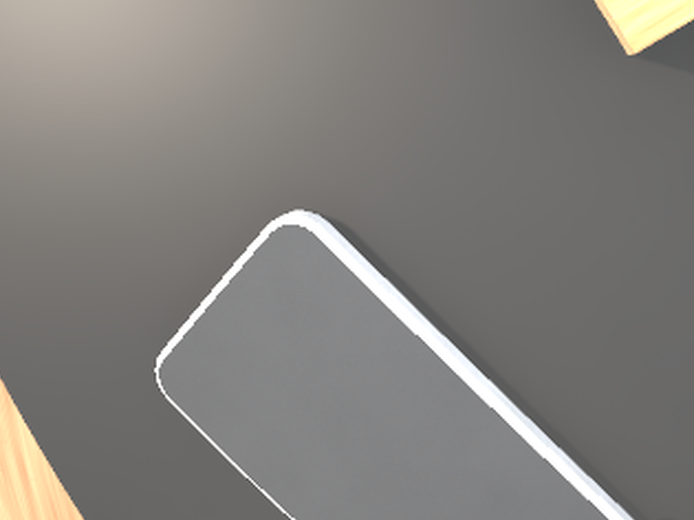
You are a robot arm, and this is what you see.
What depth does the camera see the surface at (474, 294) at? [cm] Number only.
17.8
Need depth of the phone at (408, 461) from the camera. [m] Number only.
0.187
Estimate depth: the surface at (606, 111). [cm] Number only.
15.5
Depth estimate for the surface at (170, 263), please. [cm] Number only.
20.4
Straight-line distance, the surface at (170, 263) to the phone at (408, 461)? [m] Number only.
0.088
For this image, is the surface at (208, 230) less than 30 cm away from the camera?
Yep.
